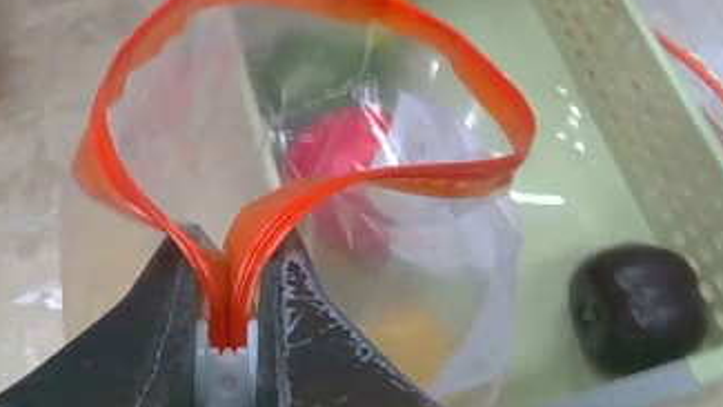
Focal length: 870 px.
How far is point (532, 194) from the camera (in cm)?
48.1
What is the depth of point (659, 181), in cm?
45.3
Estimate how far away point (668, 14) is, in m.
0.55
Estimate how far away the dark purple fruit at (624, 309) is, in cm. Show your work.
Actual span ~ 5.9 cm
Edge pixels: (575, 326), (697, 285)
Span in the image = sqrt((697 - 575)**2 + (326 - 285)**2) = 129 px
Distance from the camera = focal length * actual span / span in the image = 870 * 5.9 / 129 = 39.8 cm
